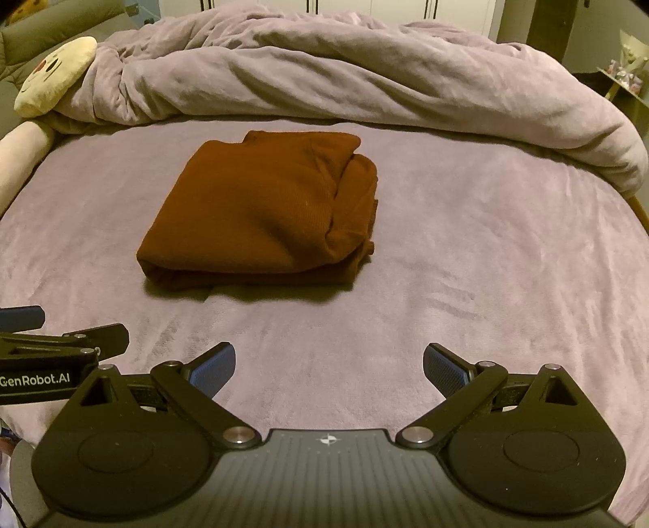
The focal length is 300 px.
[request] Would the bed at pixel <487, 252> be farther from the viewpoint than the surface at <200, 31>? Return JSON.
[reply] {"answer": false}
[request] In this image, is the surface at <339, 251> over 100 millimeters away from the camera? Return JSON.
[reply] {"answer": true}
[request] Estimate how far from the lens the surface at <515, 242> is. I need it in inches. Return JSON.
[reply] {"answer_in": 12.5}
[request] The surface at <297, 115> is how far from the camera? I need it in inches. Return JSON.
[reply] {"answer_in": 18.6}
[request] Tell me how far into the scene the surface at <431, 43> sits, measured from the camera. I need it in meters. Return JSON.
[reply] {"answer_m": 0.387}
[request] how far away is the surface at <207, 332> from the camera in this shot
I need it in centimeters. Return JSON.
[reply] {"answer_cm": 25.1}
